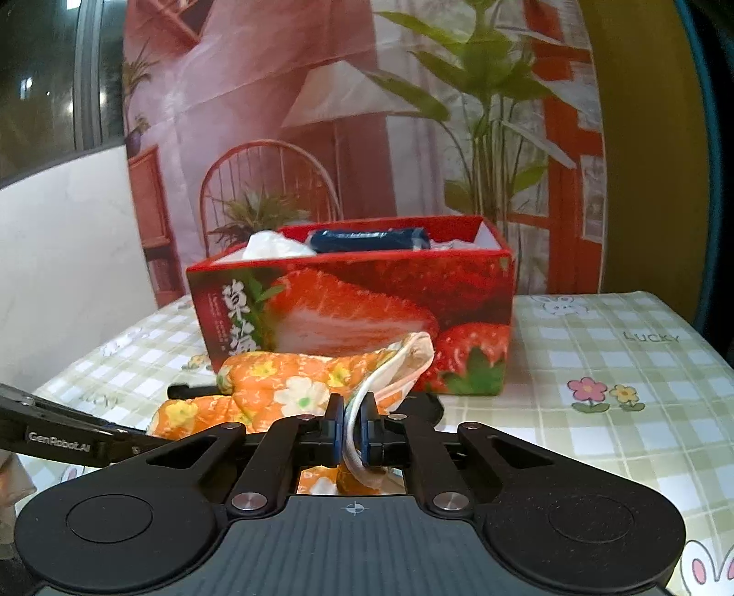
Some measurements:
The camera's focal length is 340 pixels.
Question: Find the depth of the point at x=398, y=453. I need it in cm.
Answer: About 9.1 centimeters from the camera.

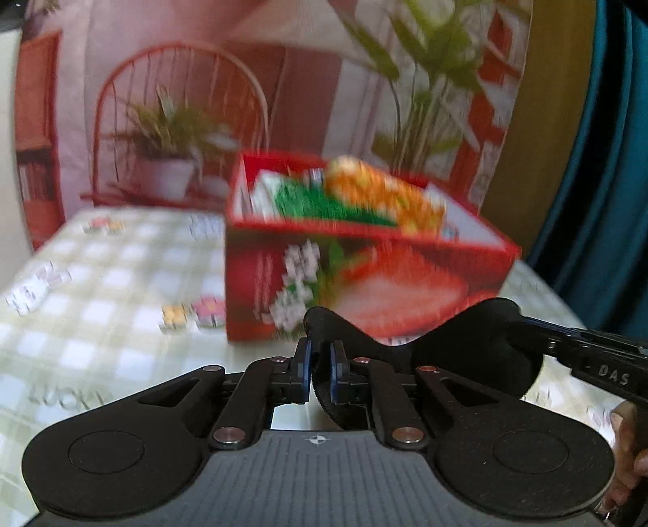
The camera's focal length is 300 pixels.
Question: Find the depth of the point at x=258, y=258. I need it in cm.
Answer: About 22.4 centimeters from the camera.

